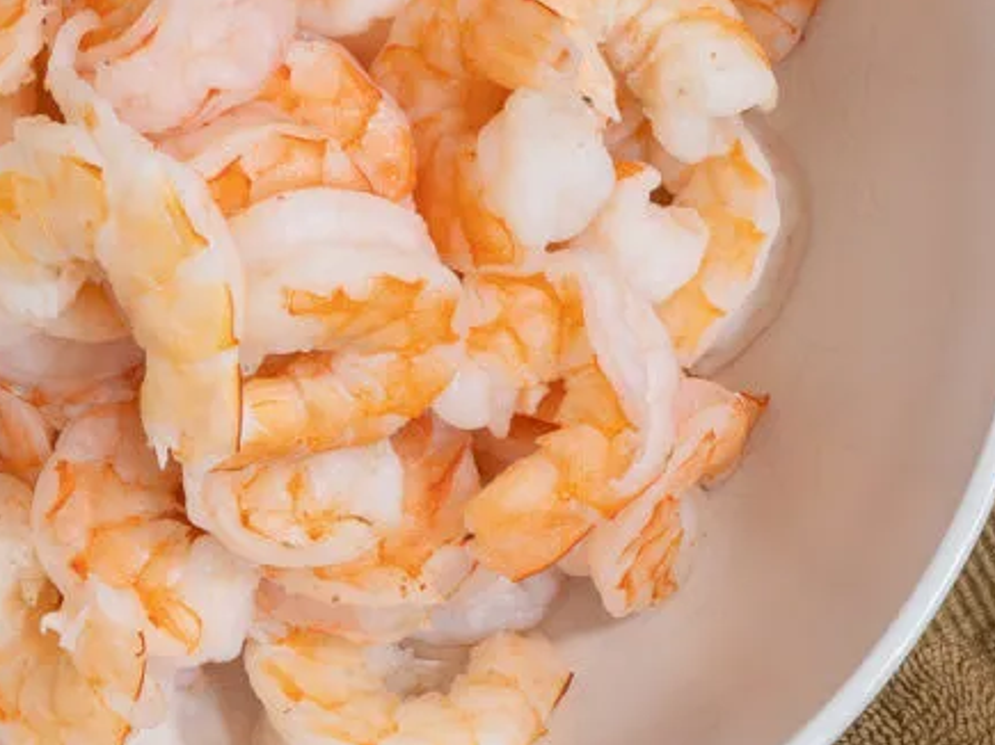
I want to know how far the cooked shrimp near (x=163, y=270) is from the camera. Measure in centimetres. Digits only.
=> 39.4
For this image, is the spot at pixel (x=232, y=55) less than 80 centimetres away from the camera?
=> Yes
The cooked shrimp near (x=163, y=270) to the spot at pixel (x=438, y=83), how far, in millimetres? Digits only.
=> 62
